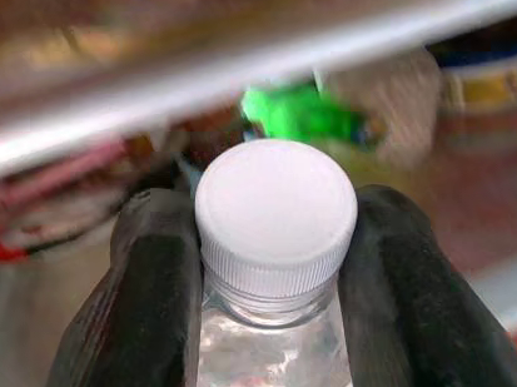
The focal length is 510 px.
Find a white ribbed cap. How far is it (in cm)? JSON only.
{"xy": [276, 201], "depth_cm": 8.7}
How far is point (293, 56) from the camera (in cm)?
15.1
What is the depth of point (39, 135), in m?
0.142
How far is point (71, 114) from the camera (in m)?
0.142
